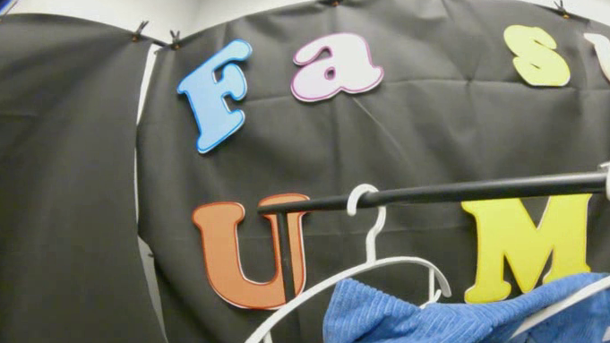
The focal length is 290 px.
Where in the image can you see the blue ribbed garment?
[415,332]

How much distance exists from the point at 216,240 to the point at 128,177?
1.015ft

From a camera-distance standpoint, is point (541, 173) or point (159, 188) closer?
point (541, 173)

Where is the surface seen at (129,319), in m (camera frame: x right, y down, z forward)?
(-0.437, 0.361, 0.499)

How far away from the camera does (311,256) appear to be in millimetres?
549

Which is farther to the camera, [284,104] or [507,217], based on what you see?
[284,104]

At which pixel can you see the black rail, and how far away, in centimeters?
[486, 189], 18.4 centimeters

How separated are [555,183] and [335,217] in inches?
17.22

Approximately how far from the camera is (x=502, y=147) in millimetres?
485

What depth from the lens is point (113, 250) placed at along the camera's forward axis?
1.787 ft

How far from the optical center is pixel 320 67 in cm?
62.5

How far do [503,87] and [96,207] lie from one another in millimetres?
977

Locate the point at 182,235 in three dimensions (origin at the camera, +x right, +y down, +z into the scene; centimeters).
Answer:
(-30.2, 16.3, 63.5)

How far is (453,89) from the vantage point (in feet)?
1.770

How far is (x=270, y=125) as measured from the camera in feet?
2.071

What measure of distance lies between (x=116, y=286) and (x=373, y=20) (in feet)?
3.134

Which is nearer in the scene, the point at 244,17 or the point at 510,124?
the point at 510,124

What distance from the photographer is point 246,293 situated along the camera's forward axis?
560 millimetres

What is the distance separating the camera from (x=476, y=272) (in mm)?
456
